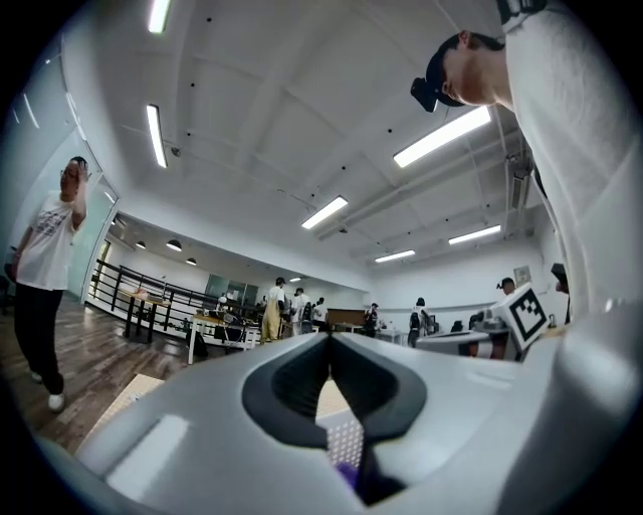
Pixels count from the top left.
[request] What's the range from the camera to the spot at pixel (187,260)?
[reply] 14.1 feet
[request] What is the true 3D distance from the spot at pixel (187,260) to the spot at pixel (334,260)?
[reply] 16.9 feet
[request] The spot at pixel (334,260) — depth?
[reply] 15.4 feet
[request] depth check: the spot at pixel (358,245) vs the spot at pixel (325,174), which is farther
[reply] the spot at pixel (358,245)
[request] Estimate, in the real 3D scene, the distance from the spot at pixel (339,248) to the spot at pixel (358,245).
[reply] 2.1 feet
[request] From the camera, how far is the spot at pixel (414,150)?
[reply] 4.2 feet
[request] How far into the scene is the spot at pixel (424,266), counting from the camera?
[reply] 14.1 feet
